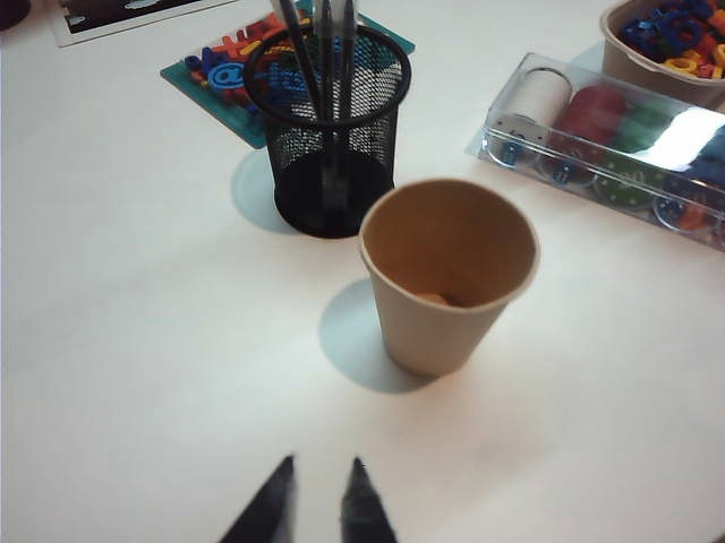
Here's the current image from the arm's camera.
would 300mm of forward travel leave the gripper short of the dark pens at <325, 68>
No
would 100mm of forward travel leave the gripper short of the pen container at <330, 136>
Yes
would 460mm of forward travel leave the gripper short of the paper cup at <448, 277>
No
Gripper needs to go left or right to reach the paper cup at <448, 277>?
Right
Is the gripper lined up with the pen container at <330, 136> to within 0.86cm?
No
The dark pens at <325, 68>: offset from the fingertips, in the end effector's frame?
20mm left, 38mm up and 256mm forward
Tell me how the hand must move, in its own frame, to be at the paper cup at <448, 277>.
51mm right, 65mm down and 191mm forward
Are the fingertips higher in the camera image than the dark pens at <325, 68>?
No
